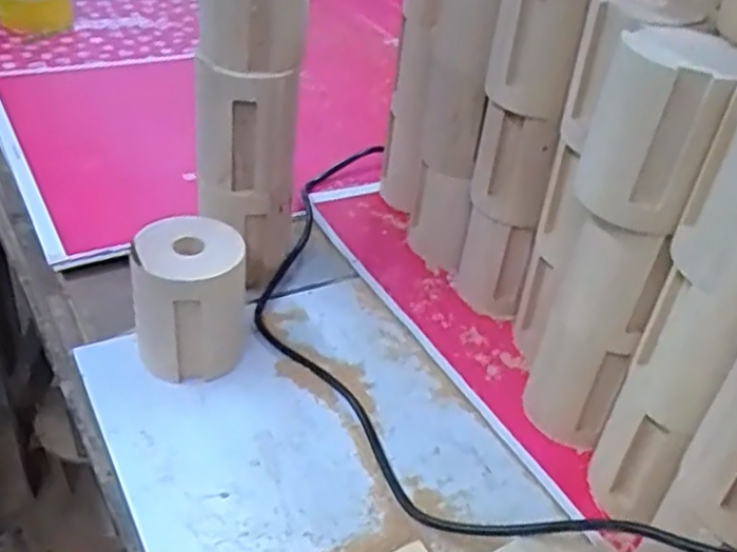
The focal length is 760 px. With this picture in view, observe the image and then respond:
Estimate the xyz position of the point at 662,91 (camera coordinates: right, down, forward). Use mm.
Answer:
(159, -100, 400)

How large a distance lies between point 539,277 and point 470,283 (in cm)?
9.6

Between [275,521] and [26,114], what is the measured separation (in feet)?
2.554

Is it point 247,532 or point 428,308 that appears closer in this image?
point 247,532

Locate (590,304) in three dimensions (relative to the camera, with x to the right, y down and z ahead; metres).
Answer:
(0.151, 0.020, 0.505)

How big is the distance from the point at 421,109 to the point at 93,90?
0.574m

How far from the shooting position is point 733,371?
38.3 centimetres

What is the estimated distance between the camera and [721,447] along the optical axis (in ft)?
1.250

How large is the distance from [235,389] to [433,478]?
16.6 cm

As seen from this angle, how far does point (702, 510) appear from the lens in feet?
1.299

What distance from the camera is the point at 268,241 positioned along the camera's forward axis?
0.636 meters

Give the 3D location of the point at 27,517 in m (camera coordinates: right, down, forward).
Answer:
(-0.540, 0.384, 1.228)

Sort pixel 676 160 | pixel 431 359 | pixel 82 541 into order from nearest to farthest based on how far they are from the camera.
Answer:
pixel 676 160, pixel 431 359, pixel 82 541

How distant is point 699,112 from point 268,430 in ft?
1.154

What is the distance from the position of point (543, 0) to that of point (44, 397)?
3.120 ft

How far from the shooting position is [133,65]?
107.0 centimetres

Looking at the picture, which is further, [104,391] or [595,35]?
[104,391]

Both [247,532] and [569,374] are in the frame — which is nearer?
[247,532]

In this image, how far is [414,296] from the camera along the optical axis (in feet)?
2.259

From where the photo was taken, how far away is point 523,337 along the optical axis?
2.105 feet

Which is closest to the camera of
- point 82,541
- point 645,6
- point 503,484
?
point 645,6

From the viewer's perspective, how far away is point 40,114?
3.442 ft

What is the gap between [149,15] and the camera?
1226mm
